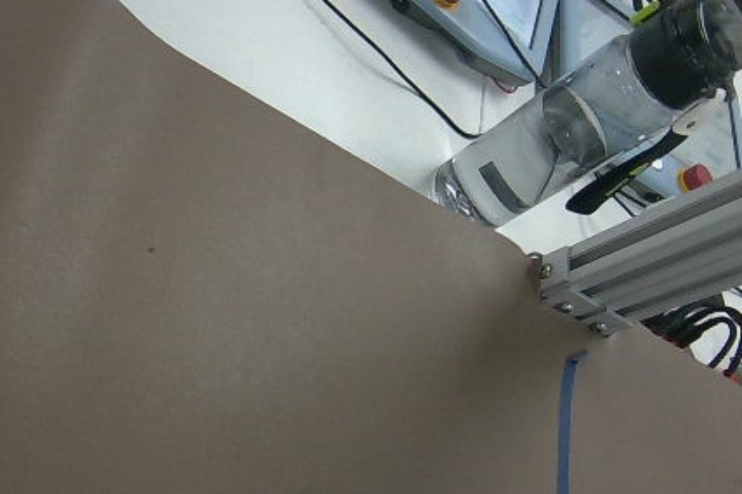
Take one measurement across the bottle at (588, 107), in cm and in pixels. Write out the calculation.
True size ≈ 6.6 cm
Endpoints: (565, 77), (623, 153)
Size in the image = √((623 - 565)² + (153 - 77)²) = 96 px
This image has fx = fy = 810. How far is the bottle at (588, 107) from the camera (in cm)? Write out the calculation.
Depth = focal length · true size / size in the image = 810 · 6.6 / 96 = 55.7 cm
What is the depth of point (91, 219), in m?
0.361
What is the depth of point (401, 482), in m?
0.408
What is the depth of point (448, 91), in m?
0.712
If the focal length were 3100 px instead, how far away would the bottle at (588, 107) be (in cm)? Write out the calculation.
Depth = focal length · true size / size in the image = 3100 · 6.6 / 96 = 213.1 cm
